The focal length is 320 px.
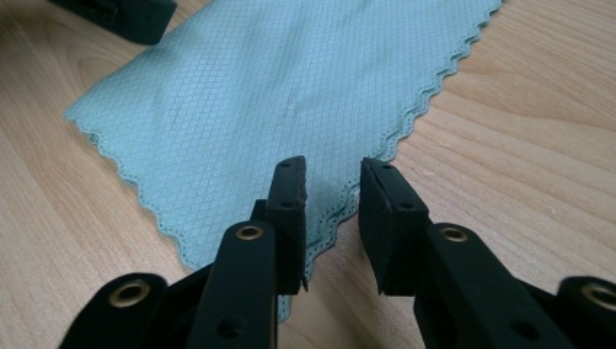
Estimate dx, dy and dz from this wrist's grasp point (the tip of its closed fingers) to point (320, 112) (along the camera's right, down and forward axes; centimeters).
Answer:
(-0.3, -3.3, 2.2)

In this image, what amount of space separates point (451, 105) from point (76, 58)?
183 millimetres

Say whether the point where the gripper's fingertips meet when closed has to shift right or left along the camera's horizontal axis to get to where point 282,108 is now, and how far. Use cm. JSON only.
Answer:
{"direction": "left", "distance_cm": 1.9}

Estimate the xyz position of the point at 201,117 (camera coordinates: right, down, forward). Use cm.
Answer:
(-4.5, -2.4, 13.4)

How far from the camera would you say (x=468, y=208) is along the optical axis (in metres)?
0.111

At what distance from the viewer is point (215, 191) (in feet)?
0.337

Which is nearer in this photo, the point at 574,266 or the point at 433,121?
the point at 574,266

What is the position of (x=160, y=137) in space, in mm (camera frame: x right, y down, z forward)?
(-61, -15, 130)

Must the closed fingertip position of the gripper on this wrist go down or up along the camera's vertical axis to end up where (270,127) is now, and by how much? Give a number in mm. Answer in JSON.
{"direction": "up", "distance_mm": 26}

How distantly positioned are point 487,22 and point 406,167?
99 millimetres

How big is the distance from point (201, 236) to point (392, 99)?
0.095 meters

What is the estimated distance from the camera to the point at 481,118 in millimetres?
129

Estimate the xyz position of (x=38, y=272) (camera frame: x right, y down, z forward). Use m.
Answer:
(-0.092, 0.034, 0.107)

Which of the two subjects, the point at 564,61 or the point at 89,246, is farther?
the point at 564,61

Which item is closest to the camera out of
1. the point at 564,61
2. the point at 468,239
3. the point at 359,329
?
the point at 468,239

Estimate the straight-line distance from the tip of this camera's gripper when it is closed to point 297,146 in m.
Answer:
0.024

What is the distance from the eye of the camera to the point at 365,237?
0.096 meters

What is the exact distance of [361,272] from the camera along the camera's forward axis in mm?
102

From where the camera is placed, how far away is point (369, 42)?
0.154 metres

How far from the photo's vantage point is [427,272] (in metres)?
0.068

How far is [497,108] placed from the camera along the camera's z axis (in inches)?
5.17

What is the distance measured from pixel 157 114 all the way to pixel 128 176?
2.9 centimetres

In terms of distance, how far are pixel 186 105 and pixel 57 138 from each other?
58 mm

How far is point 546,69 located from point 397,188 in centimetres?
11.8

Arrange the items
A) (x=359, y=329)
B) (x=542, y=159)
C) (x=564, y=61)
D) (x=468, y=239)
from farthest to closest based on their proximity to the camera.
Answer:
(x=564, y=61) > (x=542, y=159) > (x=359, y=329) > (x=468, y=239)

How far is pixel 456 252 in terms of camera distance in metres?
0.062

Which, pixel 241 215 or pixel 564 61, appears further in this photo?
pixel 564 61
